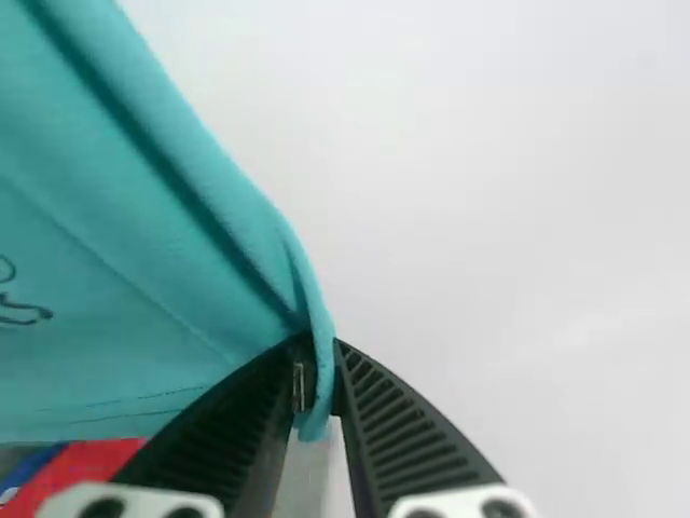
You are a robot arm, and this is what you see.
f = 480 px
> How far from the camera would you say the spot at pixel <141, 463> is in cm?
8.0 cm
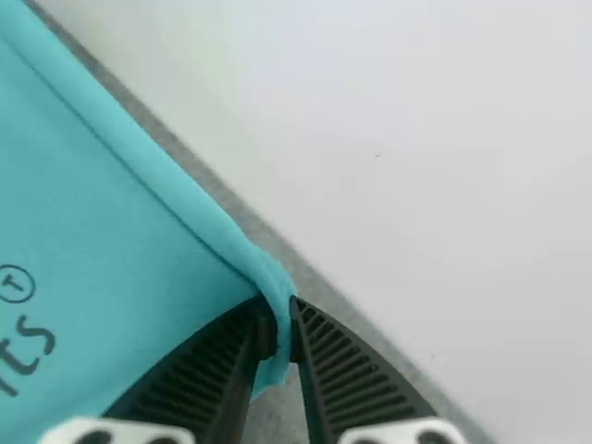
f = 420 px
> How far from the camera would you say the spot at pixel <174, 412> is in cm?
8.0 cm
